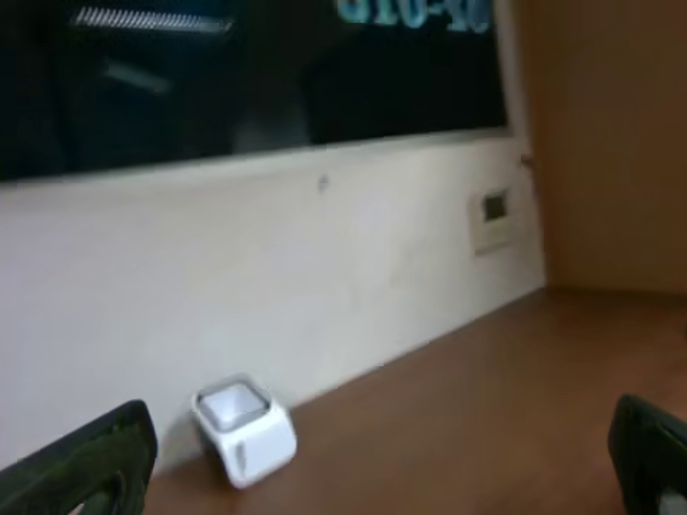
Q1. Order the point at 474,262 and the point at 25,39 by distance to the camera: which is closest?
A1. The point at 25,39.

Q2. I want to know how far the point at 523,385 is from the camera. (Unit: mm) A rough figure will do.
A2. ~631 mm.

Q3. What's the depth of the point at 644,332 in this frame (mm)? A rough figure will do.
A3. ~707 mm.

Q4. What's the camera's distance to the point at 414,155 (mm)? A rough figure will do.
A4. ~850 mm.

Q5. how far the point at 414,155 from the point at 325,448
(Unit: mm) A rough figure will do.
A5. ~527 mm.

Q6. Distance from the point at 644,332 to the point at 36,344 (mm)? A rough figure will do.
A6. ~849 mm.

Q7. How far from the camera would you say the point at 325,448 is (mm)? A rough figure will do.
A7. ~581 mm.

